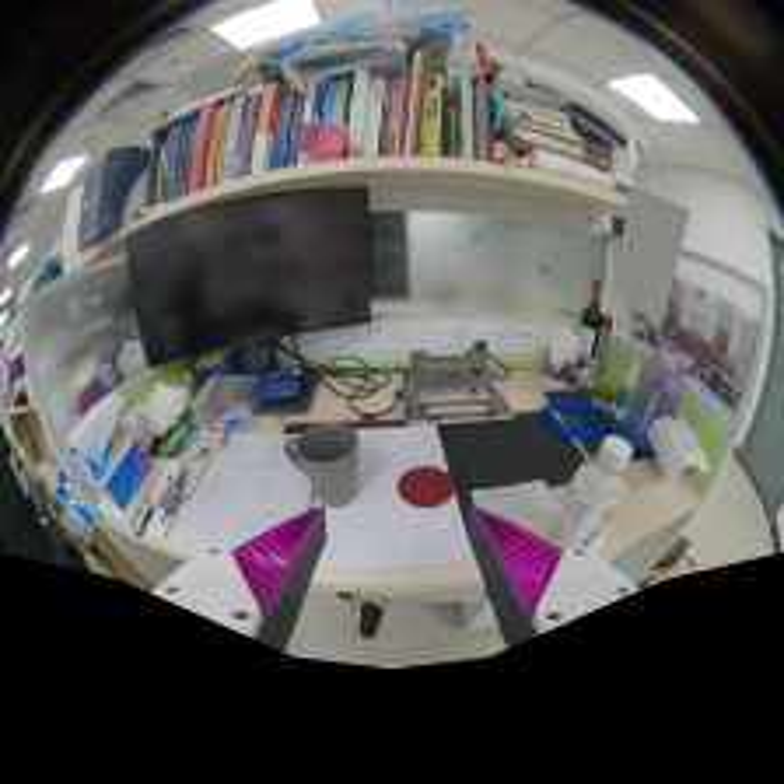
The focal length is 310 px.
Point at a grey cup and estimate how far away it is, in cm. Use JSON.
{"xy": [337, 442], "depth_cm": 43.6}
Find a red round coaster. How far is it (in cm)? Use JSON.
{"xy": [425, 488], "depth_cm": 44.8}
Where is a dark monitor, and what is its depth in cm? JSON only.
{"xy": [257, 267], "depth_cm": 55.2}
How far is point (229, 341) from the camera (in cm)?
60.1
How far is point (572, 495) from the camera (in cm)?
30.2
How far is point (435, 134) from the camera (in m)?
0.39
